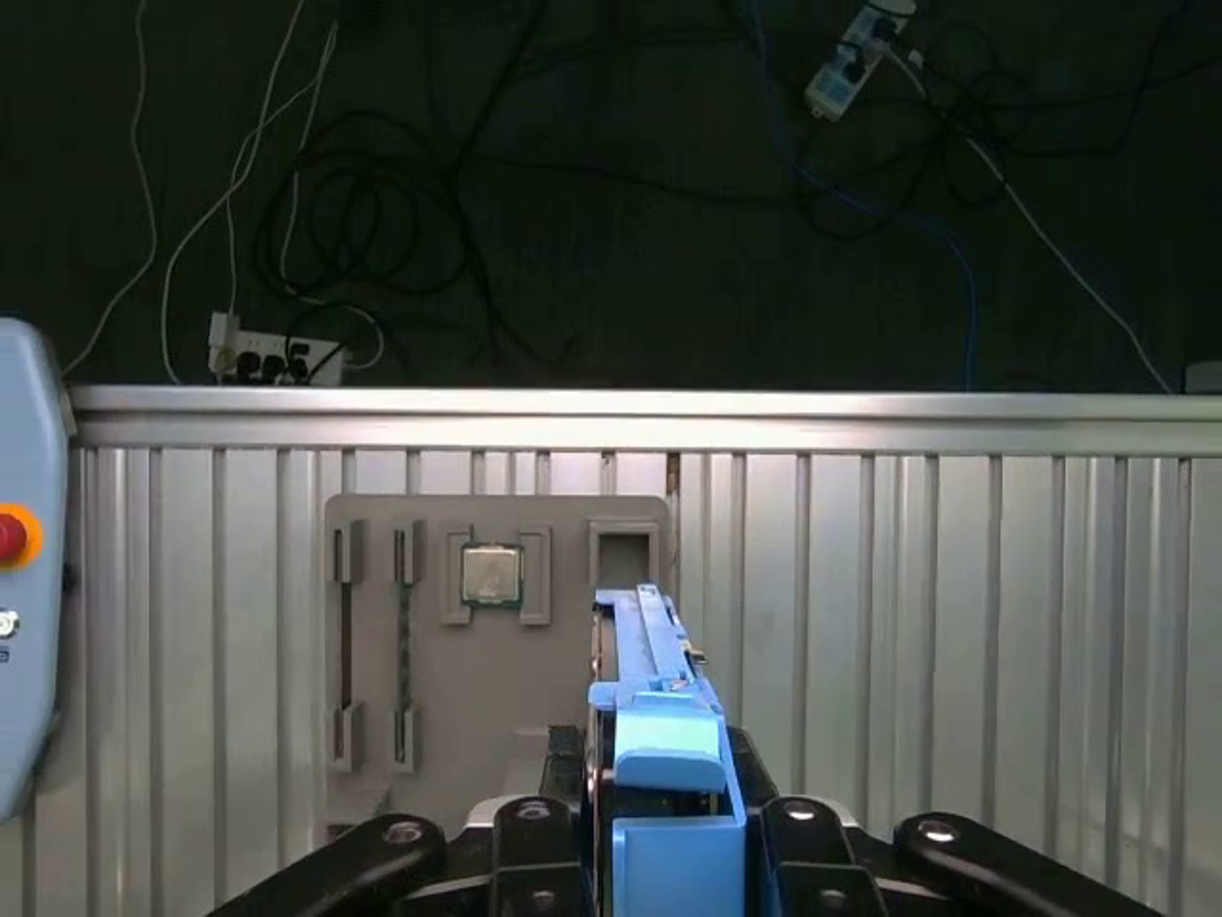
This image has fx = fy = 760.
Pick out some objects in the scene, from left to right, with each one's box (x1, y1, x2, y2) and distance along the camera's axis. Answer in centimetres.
- white power strip: [208, 313, 348, 388]; 125.9 cm
- black cable: [254, 111, 550, 365]; 128.6 cm
- black cable: [447, 0, 550, 176]; 127.4 cm
- square metal chip: [462, 544, 523, 608]; 44.3 cm
- black cable: [472, 139, 930, 210]; 128.4 cm
- black cable: [510, 29, 741, 84]; 127.4 cm
- white power strip: [806, 0, 916, 122]; 126.3 cm
- black cable: [922, 0, 1222, 160]; 128.3 cm

